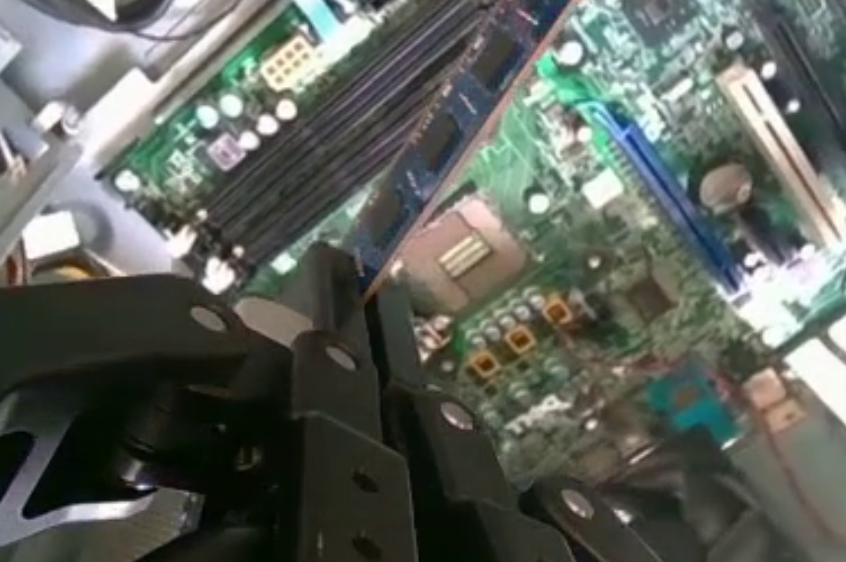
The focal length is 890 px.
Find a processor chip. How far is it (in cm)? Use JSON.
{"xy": [462, 257], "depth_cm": 35.9}
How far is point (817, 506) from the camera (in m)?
0.312
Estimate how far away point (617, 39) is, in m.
0.320
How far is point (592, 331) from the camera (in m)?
0.376
